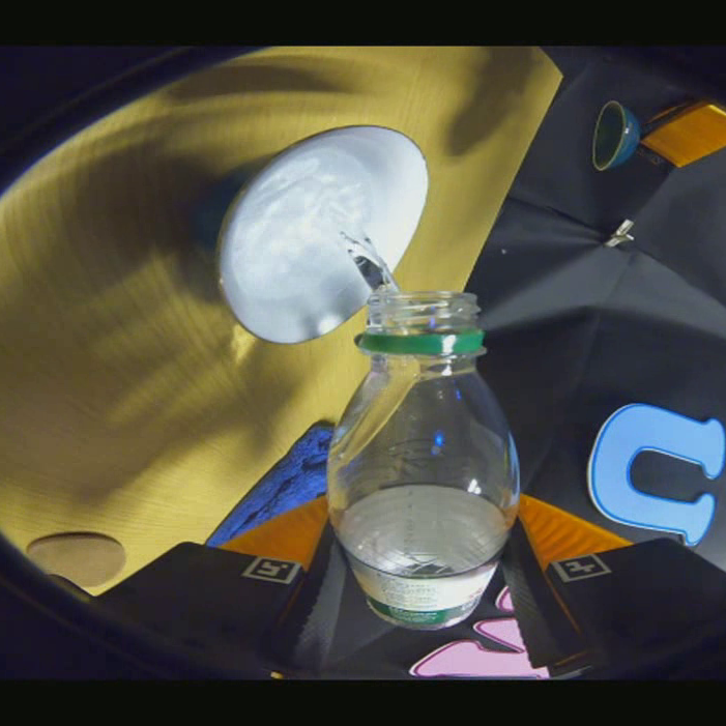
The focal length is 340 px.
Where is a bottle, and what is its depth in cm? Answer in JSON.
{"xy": [423, 453], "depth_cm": 9.2}
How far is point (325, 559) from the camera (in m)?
0.091
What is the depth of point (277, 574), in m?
0.072
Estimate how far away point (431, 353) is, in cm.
8.8
